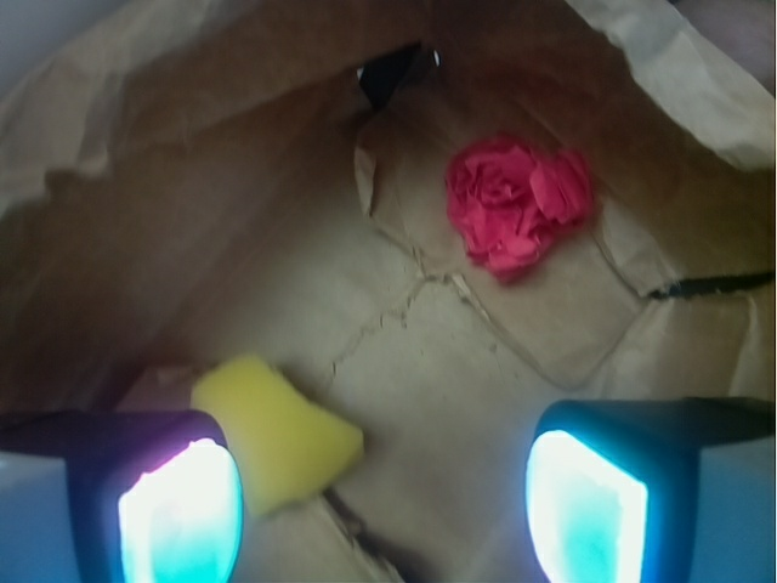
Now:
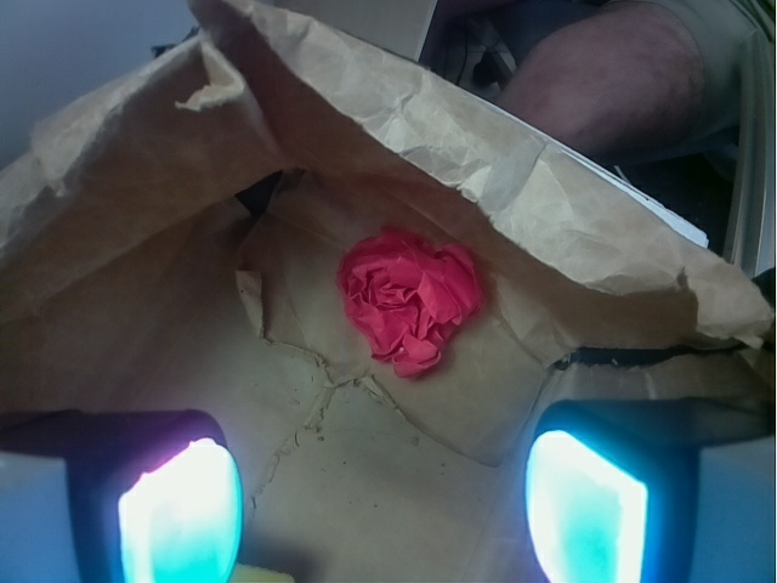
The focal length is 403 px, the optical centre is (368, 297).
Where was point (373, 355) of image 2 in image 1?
[468, 253]
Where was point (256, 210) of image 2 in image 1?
[378, 104]
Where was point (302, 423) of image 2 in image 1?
[389, 307]
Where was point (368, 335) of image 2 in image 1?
[466, 234]
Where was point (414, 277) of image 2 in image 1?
[526, 171]
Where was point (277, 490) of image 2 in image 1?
[355, 361]
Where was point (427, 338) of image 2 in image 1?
[528, 236]
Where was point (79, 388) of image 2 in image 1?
[201, 233]
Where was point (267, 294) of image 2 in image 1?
[378, 180]
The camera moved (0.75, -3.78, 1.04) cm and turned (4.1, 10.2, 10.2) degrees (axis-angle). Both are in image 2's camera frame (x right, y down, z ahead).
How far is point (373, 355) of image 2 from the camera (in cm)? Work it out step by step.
In image 1: (468, 253)
Lens distortion: small
Without the rotation = (468, 253) rotated by (-4.1, -10.2, -10.2) degrees = (388, 273)
Disparity in y = 273 - 355 = -82 px
Pixels from centre = 273 - 297 = -24 px
Depth = (focal length * move down - pixels from centre * move ahead) / disparity = (403 * (-3.78) - (-24) * 1.04) / (-82) = (-1523.34 - (-24.96)) / (-82) = -1498.38 / (-82) = 18.3 cm
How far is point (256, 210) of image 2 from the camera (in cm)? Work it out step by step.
In image 1: (378, 104)
Lens distortion: small
Without the rotation = (378, 104) rotated by (-4.1, -10.2, -10.2) degrees = (275, 143)
Disparity in y = 143 - 210 = -67 px
Pixels from centre = 143 - 297 = -154 px
Depth = (focal length * move down - pixels from centre * move ahead) / disparity = (403 * (-3.78) - (-154) * 1.04) / (-67) = (-1523.34 - (-160.16)) / (-67) = -1363.18 / (-67) = 20.3 cm
